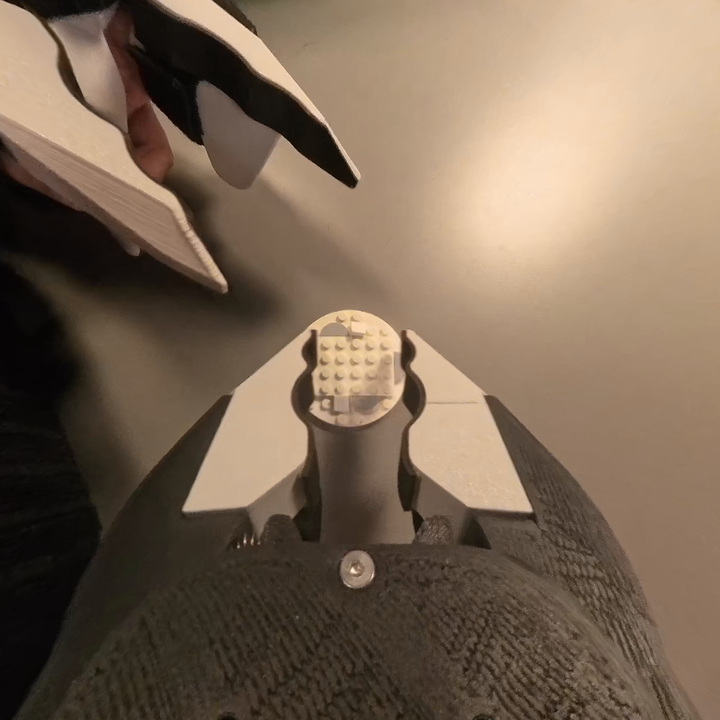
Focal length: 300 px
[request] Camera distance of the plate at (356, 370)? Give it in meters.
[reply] 0.159
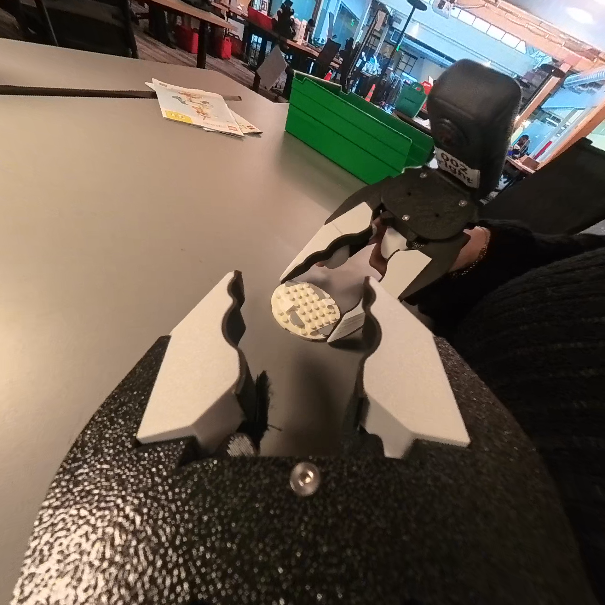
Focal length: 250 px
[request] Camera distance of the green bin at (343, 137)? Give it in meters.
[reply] 0.505
